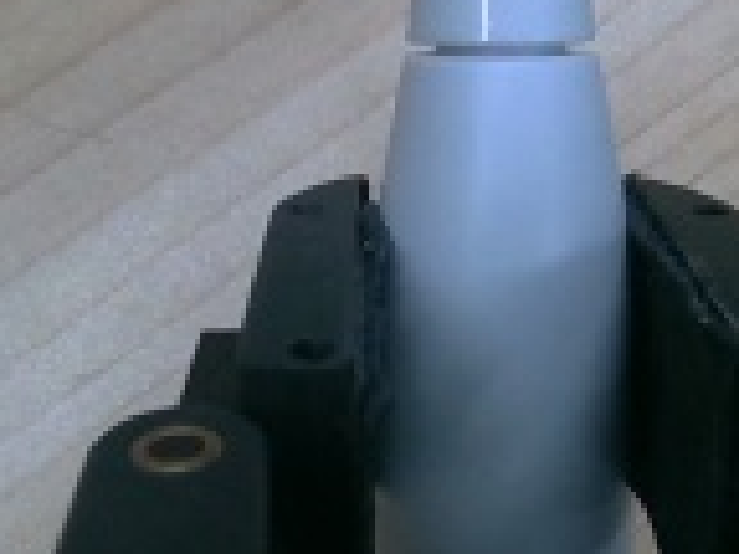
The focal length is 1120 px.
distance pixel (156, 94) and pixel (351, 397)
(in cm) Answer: 9.6 cm.
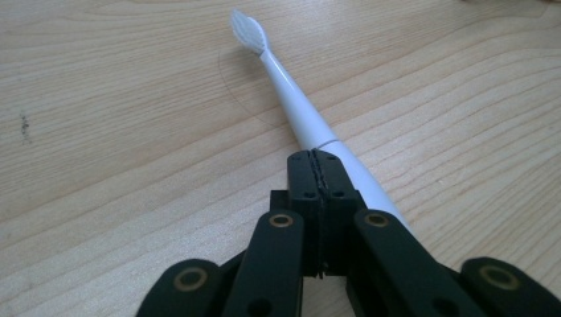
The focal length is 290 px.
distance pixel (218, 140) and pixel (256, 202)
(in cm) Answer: 3.4 cm.
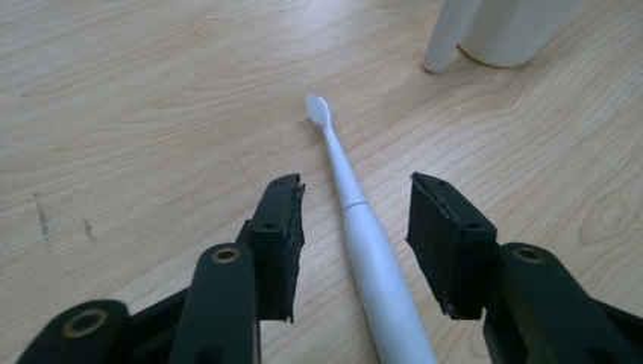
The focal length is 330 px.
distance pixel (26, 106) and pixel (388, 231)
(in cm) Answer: 25.4 cm.
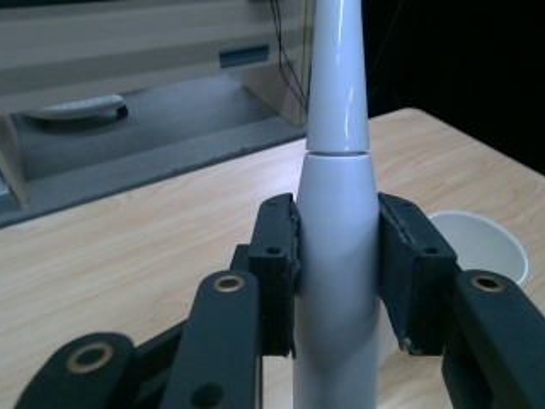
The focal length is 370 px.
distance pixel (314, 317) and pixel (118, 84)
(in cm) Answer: 141.5 cm.
